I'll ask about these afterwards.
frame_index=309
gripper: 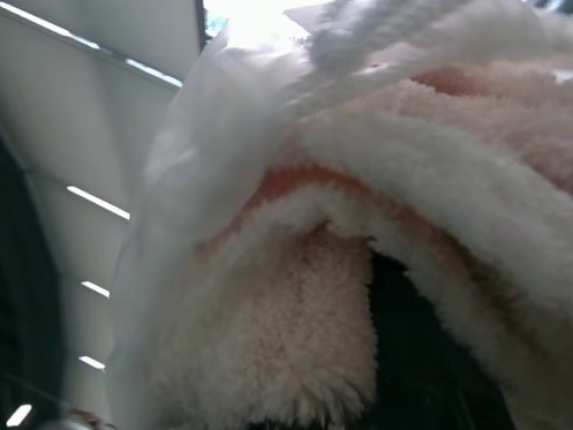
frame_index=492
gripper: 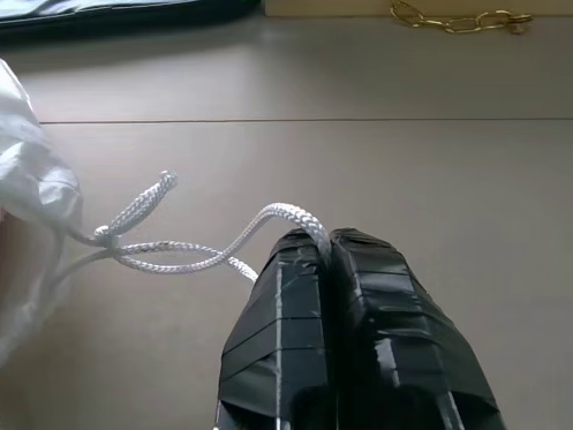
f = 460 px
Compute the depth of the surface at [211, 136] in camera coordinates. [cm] 24.3 centimetres
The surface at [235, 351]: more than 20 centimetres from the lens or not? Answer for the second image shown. no
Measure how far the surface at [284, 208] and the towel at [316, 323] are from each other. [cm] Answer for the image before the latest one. 1.6 centimetres
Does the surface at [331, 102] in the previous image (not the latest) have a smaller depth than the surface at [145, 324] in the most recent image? yes
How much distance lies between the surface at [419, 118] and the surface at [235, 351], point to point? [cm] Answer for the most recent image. 21.4 centimetres
